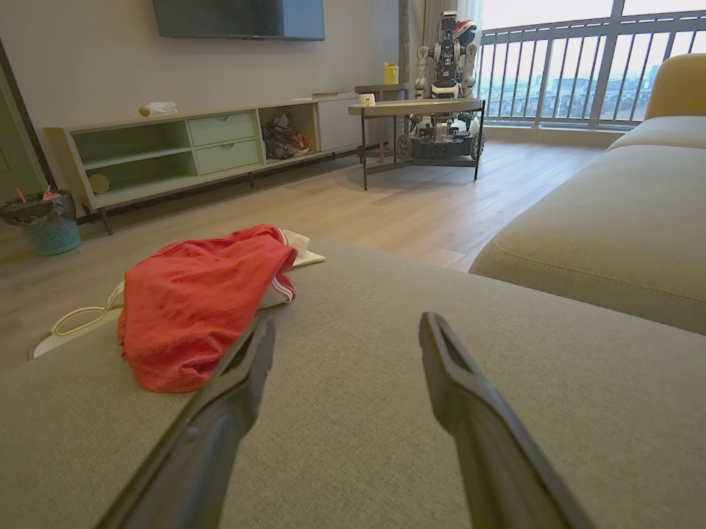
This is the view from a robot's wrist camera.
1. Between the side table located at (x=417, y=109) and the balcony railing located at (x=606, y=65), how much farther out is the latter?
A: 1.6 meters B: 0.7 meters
B
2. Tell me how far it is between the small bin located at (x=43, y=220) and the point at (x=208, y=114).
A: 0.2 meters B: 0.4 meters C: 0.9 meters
C
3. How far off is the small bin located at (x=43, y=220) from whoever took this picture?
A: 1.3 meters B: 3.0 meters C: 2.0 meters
A
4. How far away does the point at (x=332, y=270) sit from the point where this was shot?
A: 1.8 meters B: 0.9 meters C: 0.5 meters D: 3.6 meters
C
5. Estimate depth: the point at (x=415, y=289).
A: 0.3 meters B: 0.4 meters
B
